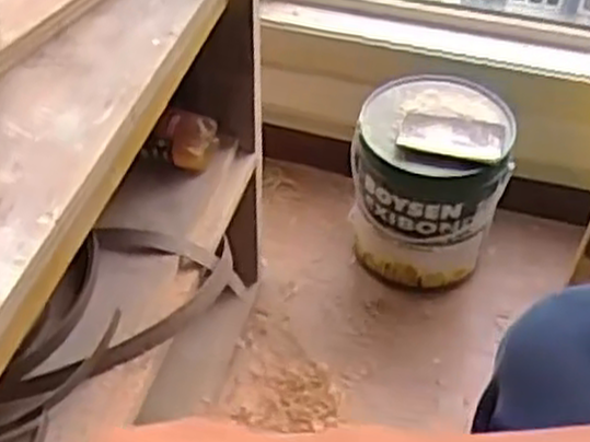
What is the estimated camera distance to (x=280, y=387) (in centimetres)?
97.4

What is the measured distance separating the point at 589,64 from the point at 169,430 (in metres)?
0.868

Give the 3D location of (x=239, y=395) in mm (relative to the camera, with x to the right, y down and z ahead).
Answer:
(-64, 198, 977)

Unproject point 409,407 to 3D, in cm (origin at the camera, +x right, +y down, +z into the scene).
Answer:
(12.8, 20.8, 97.7)

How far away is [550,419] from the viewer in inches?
20.62

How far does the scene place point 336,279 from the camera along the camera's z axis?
1.102 meters

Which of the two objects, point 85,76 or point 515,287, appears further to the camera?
point 515,287

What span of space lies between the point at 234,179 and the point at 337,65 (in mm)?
311

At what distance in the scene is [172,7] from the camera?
2.118 ft

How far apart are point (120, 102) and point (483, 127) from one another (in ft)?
1.723

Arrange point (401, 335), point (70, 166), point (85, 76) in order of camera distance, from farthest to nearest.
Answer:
point (401, 335) > point (85, 76) > point (70, 166)

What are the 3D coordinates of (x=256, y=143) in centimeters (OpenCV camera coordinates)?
(-4.0, -8.1, 90.6)

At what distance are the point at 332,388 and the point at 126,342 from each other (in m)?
0.335

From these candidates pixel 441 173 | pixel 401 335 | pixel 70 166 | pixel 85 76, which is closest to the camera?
pixel 70 166

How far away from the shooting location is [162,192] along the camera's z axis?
2.730 feet

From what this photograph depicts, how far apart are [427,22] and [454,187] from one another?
25.6 centimetres

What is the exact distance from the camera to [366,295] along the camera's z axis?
108.5cm

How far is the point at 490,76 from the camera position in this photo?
105.4cm

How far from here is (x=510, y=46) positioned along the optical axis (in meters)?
1.072

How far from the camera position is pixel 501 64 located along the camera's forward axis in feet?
3.507

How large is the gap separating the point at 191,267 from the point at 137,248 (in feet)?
0.173

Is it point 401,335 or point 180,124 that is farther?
point 401,335
